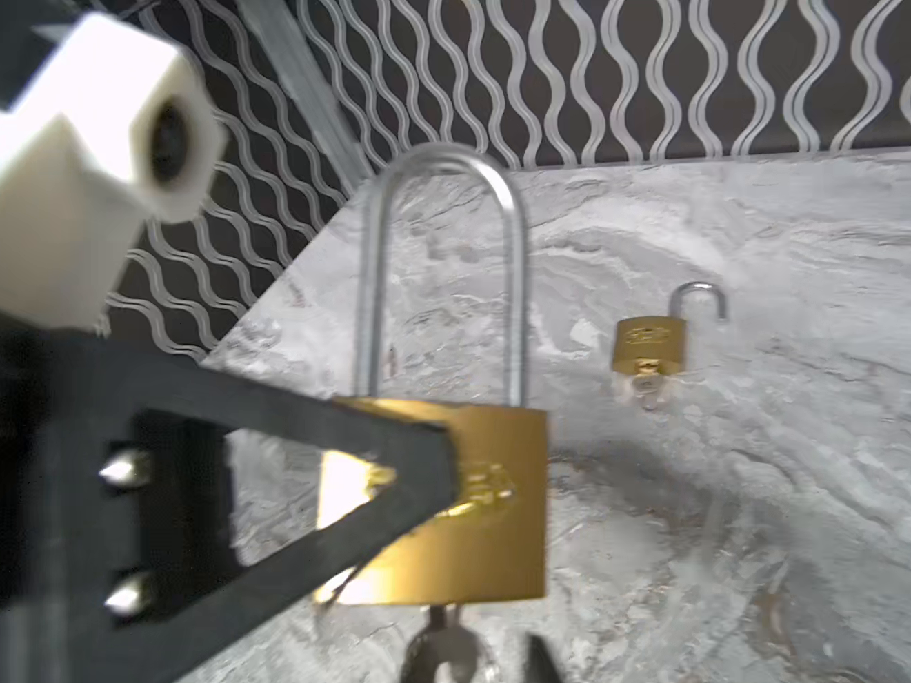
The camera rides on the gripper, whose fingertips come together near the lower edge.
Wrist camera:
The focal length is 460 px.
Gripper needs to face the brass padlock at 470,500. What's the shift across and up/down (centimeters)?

left: 0.1 / up: 1.7

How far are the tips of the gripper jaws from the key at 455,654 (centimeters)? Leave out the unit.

1.6

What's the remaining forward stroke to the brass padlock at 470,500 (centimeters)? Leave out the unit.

2.8

